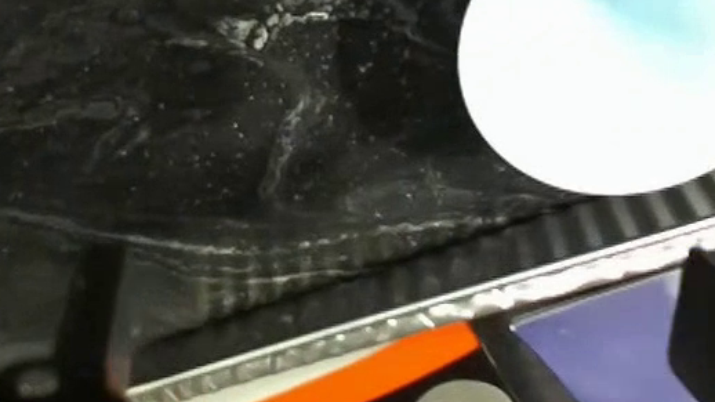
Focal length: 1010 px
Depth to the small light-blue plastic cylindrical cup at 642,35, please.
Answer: 39.3 centimetres
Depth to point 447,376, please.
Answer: 45.0 centimetres
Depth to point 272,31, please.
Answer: 42.1 centimetres
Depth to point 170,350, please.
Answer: 48.9 centimetres
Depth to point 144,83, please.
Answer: 42.8 centimetres
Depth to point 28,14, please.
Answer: 40.6 centimetres
